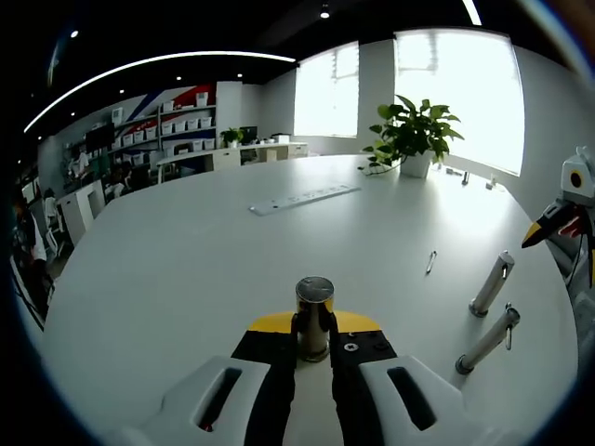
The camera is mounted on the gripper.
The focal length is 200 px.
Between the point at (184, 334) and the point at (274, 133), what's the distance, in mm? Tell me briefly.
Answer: Somewhere around 5225 millimetres.
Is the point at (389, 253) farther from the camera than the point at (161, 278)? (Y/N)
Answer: Y
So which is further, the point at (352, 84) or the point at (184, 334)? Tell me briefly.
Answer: The point at (352, 84) is more distant.
